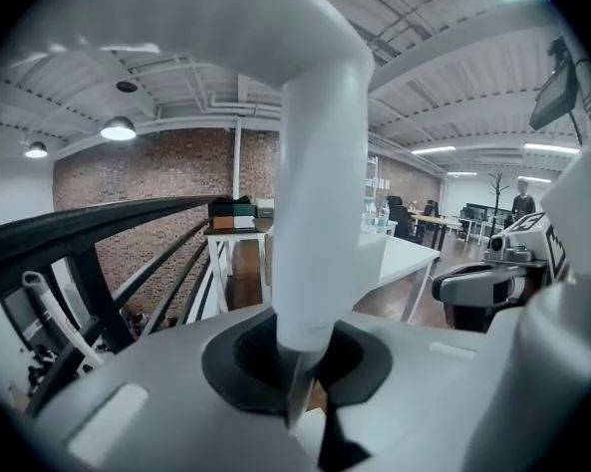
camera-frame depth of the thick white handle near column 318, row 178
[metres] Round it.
That's 0.05m.
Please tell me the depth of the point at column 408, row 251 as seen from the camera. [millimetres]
Around 676mm.
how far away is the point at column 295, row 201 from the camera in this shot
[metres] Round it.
It's roughly 0.06m from the lens.
